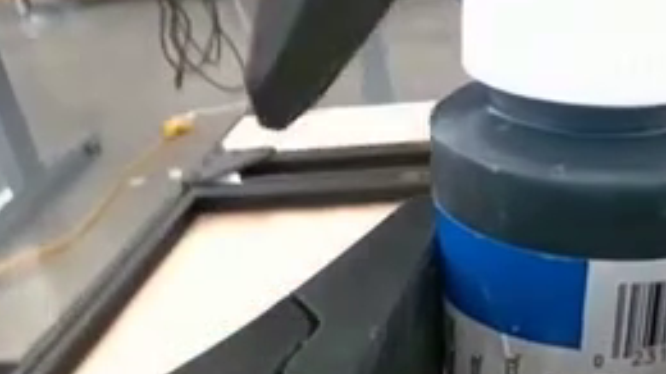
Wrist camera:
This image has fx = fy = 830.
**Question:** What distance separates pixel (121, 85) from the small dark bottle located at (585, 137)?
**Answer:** 3.74 m.

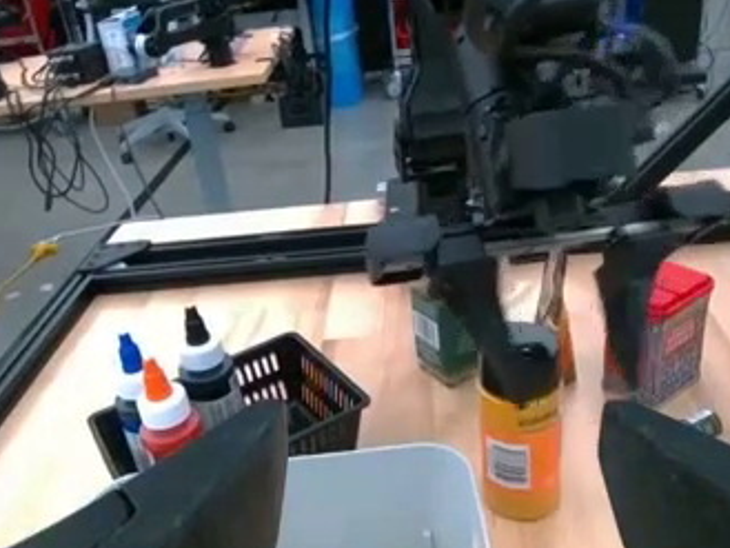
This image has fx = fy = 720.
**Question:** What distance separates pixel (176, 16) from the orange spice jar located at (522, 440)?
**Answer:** 1.79 m.

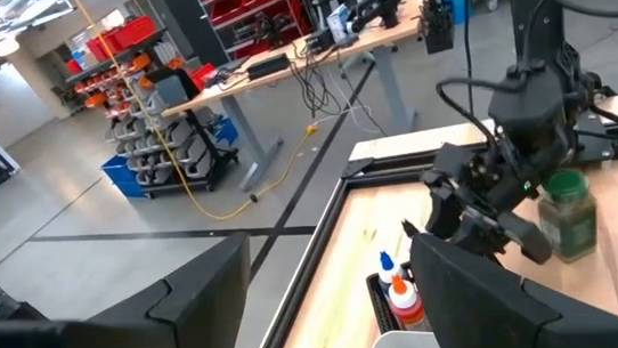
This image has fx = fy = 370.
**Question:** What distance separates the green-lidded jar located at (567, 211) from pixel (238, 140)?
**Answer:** 3.33 m.

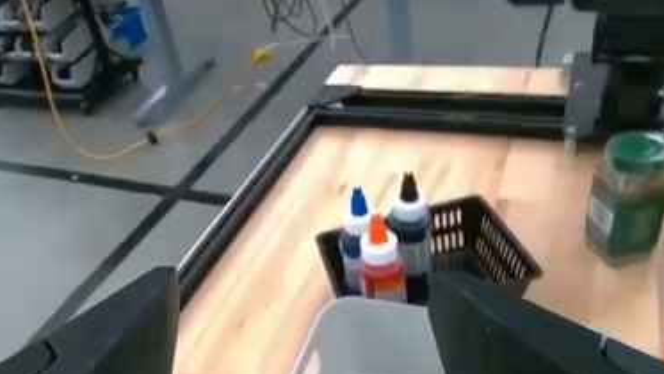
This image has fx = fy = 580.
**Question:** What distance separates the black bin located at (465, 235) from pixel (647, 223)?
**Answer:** 0.14 m.

